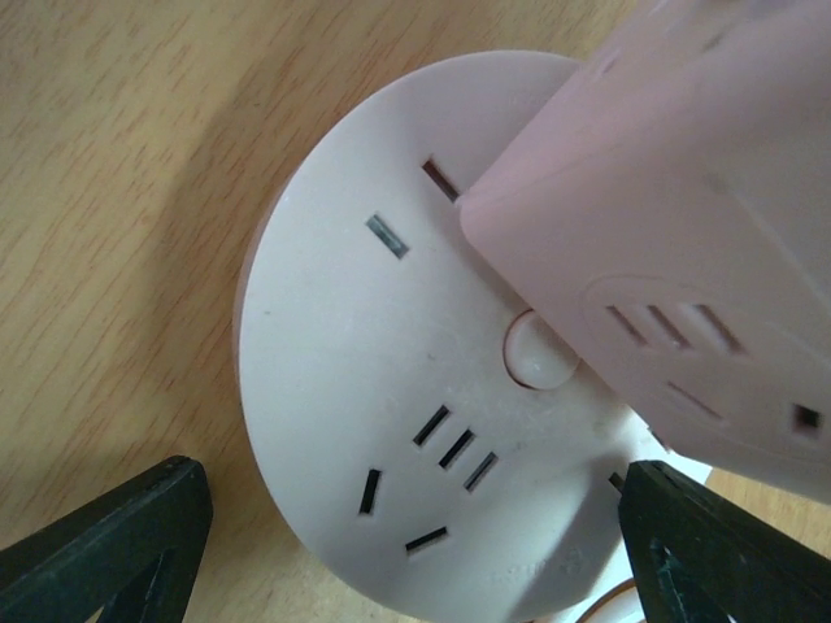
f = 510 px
1. Are my fingertips within 3.1 centimetres of the white round plastic socket seen at <446, 486>? (Y/N)
Y
